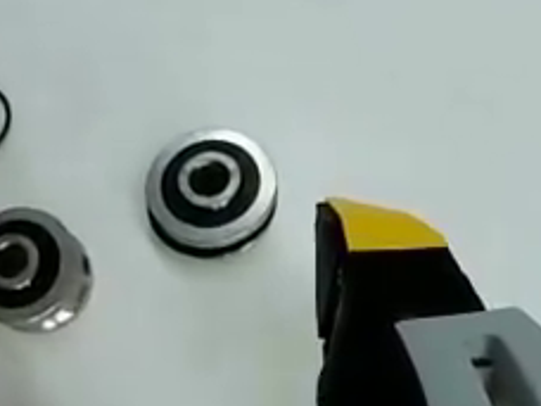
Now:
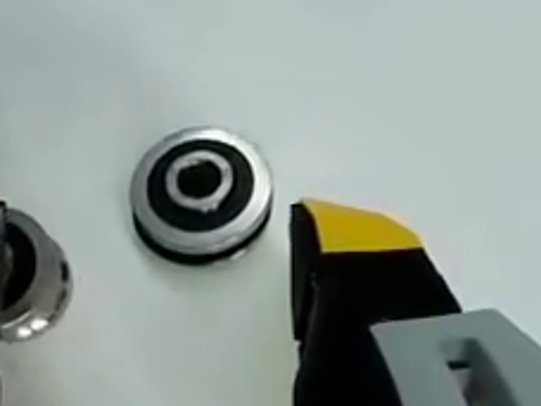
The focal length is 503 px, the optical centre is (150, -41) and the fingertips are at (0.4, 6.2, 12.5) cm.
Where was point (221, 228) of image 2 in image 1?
[230, 224]
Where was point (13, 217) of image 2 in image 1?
[32, 216]
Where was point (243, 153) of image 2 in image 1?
[249, 152]
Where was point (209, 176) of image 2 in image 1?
[219, 175]
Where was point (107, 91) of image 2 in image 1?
[119, 91]
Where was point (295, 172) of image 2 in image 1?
[299, 168]
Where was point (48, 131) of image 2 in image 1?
[64, 132]
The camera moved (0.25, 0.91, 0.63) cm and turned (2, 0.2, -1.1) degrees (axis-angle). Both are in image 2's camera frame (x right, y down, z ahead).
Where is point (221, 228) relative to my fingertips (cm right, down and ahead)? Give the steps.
Same point in image 1: (230, 224)
Lens distortion: too large to triangulate
Estimated depth ~ 12.2 cm
Right of the camera ~ 1.9 cm
Down from the camera ~ 7.3 cm
From the fingertips = (right, down, depth) - fingertips = (1.9, 7.3, 12.2) - (0.4, 6.2, 12.5) = (1.5, 1.1, -0.3) cm
Between the fingers? maybe
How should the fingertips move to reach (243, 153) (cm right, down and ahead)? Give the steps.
Same point in image 1: (249, 152)
Lens distortion: too large to triangulate
Estimated depth ~ 14.0 cm
Right of the camera ~ 2.8 cm
Down from the camera ~ 5.8 cm
From the fingertips = (right, down, depth) - fingertips = (2.8, 5.8, 14.0) - (0.4, 6.2, 12.5) = (2.4, -0.4, 1.5) cm
Between the fingers? maybe
